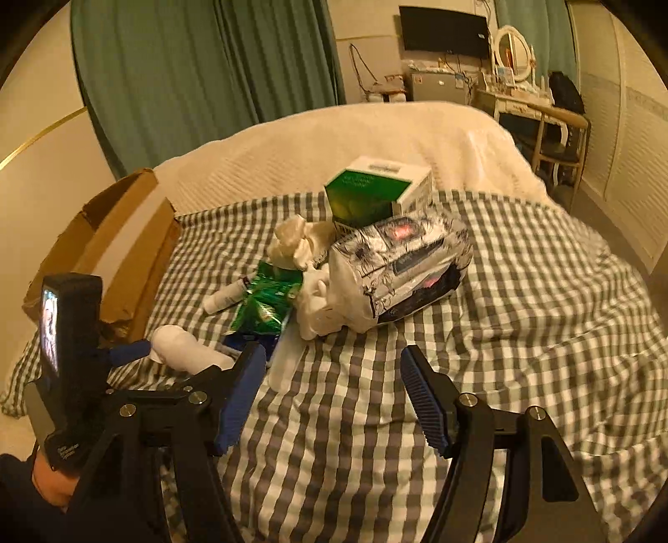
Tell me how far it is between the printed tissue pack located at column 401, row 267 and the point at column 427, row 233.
about 4.2 centimetres

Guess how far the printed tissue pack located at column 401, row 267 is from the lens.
about 18.6 centimetres

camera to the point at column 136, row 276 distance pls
about 27.0 centimetres

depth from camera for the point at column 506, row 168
about 34.5 centimetres

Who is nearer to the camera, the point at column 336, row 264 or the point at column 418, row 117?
the point at column 336, row 264

